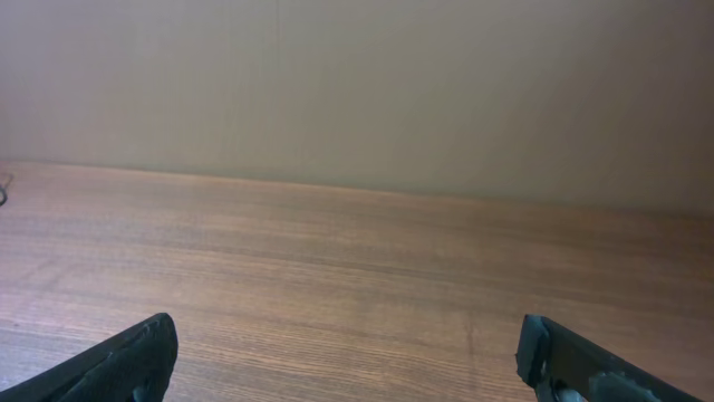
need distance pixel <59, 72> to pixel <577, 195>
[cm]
Roughly 92.0 centimetres.
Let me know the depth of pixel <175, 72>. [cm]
Roughly 60.6 centimetres.
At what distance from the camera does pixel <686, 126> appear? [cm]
Roughly 53.1 centimetres.
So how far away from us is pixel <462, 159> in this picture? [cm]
Roughly 60.2 centimetres.
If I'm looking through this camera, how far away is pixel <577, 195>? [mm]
Roughly 598 millimetres.
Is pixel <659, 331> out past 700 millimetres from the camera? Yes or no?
No.
